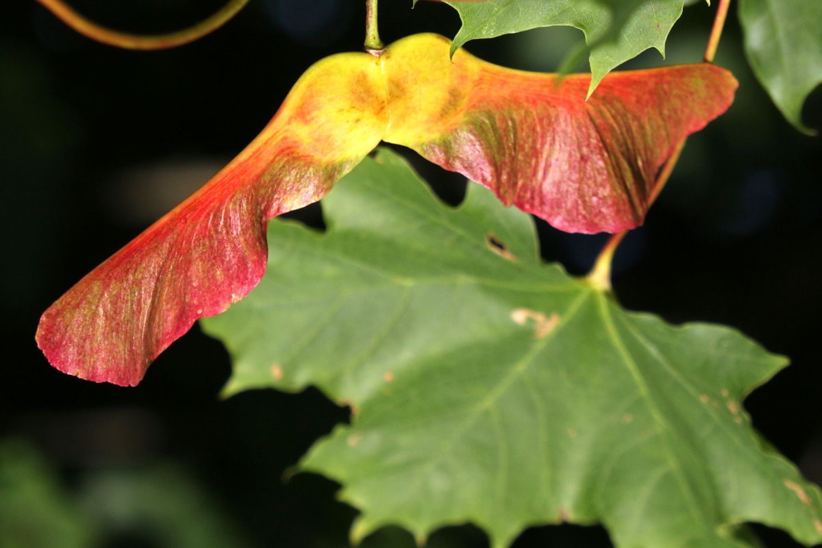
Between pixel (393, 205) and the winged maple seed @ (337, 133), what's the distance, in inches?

The distance separating pixel (393, 205) and the winged maple seed @ (337, 133) is roughly 2.2 inches.

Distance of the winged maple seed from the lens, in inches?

The camera sees the winged maple seed at a depth of 6.1 inches.

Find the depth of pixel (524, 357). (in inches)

From the lens, pixel (524, 357) is about 8.2 inches away.

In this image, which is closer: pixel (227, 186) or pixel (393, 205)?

Of pixel (227, 186) and pixel (393, 205), nearest the camera position is pixel (227, 186).

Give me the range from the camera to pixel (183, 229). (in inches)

Pixel (183, 229) sits 6.0 inches from the camera.

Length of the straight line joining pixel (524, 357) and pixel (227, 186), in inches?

As the crow flies, pixel (524, 357) to pixel (227, 186) is 2.8 inches.

